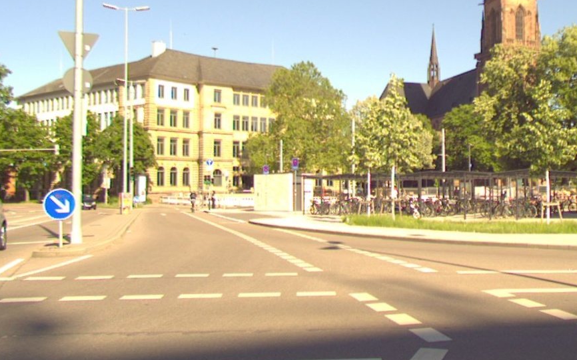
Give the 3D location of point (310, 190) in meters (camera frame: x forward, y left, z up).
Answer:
(51.63, -1.85, -0.78)

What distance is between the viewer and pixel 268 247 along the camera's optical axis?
15.8 metres

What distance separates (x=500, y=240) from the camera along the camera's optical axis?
17012 mm

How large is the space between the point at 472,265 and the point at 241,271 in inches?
154

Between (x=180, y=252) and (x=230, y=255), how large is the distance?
1.51 m

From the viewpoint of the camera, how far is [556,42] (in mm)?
73463

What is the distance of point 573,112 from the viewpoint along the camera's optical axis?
71.7m

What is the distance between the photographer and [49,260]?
13.3 m

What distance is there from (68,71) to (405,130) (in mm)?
14859

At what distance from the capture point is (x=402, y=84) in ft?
89.1

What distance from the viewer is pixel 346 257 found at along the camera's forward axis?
1308 cm

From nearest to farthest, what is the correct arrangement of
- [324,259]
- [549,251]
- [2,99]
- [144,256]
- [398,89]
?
[324,259] → [144,256] → [549,251] → [398,89] → [2,99]

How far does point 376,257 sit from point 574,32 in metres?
71.1

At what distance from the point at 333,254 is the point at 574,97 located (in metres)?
66.2

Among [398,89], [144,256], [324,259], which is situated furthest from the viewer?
[398,89]

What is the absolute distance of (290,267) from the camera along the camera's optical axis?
37.5ft

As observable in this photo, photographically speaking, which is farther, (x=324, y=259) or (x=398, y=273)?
(x=324, y=259)

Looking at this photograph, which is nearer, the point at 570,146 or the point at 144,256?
the point at 144,256

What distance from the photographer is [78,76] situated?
599 inches

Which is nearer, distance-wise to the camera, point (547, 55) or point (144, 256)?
point (144, 256)

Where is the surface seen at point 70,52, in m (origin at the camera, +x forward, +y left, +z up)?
(15.43, 4.71, 2.75)

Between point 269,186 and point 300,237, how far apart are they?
31.9 metres

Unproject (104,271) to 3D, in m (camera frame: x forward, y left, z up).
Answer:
(11.23, 2.88, -1.42)
